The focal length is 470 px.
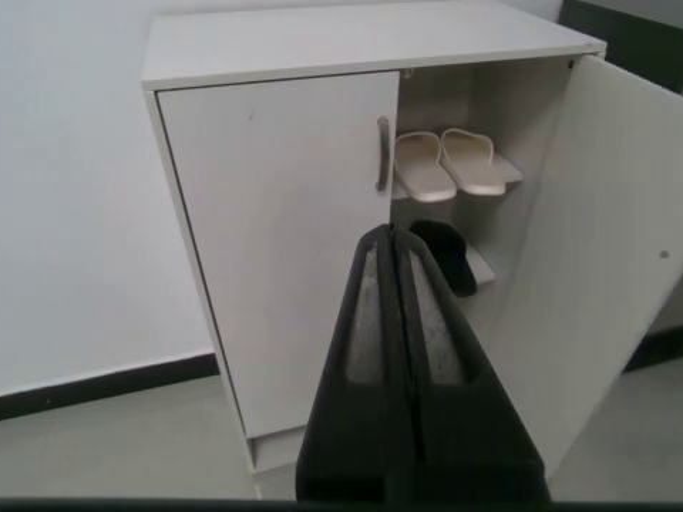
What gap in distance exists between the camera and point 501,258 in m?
0.76

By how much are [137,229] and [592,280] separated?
2.206ft

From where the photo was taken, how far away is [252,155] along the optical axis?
0.45m

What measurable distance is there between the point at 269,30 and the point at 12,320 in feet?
2.20

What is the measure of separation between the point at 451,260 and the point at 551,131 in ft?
0.89

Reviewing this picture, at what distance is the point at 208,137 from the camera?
16.87 inches

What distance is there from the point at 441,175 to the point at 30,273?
2.180 feet

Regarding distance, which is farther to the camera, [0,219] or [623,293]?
[0,219]

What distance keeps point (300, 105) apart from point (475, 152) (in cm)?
31.9

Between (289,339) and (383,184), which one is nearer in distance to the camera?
(383,184)

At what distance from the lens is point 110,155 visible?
68.2 cm

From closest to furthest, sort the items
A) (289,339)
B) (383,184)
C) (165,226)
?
(383,184) < (289,339) < (165,226)

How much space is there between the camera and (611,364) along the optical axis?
578 millimetres

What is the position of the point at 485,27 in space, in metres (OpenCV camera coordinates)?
(0.165, -0.261, 0.533)

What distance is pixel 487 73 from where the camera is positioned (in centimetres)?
70.6

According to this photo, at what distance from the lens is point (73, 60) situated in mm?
603

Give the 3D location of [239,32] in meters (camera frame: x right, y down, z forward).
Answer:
(-0.110, -0.242, 0.511)

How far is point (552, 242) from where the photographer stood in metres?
0.63

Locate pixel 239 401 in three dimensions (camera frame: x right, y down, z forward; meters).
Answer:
(-0.147, 0.211, 0.677)

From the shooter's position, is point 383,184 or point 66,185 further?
point 66,185

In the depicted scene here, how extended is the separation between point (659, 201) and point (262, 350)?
1.600 feet

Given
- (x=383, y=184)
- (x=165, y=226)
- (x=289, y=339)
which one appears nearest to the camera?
(x=383, y=184)

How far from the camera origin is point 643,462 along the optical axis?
2.921ft
